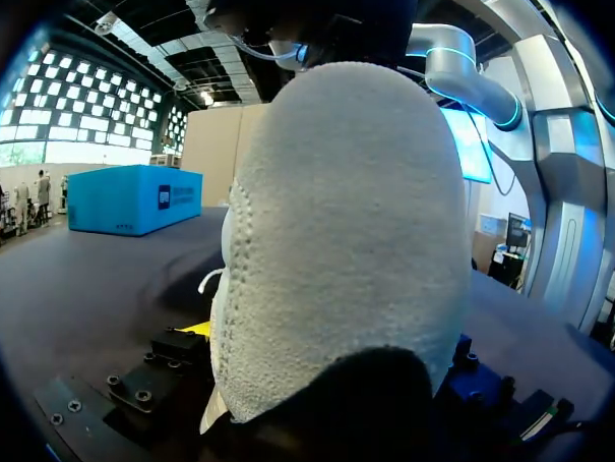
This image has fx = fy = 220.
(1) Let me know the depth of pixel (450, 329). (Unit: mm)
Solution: Roughly 42 mm from the viewpoint.
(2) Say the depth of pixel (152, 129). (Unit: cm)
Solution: It's 477.9 cm away.
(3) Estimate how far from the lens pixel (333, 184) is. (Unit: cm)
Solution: Its depth is about 4.4 cm.
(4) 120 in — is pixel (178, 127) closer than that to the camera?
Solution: no
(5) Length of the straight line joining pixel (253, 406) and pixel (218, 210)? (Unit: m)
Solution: About 0.861 m.
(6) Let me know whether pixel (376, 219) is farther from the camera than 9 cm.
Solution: no
